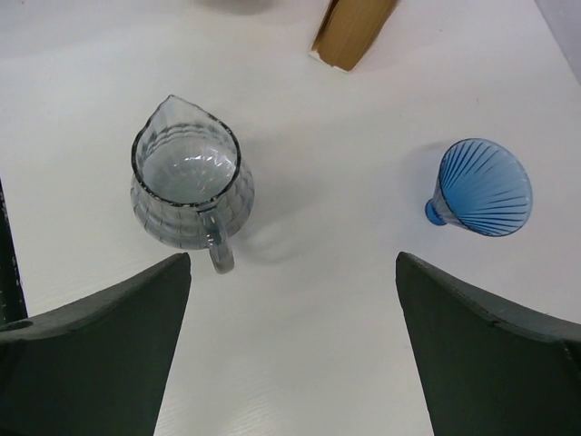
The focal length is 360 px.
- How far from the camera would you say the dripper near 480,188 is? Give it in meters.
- About 0.350 m
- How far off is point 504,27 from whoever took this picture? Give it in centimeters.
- About 48.6 cm
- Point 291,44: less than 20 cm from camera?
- No
